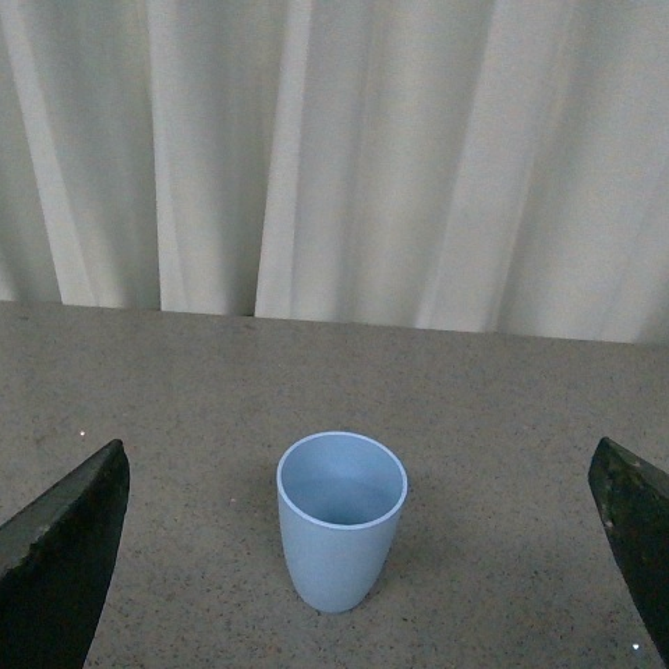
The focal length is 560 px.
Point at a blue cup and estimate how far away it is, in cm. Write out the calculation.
Position in the image: (343, 487)
Endpoints: (338, 433), (351, 606)
Apparent size = √((351 − 338)² + (606 − 433)²) = 173 px
Actual size ≈ 11.0 cm
Distance = focal length × actual size / apparent size = 560 × 11.0 / 173 = 35.6 cm
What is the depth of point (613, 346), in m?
0.670
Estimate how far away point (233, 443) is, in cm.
50.5
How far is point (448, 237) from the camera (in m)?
0.618
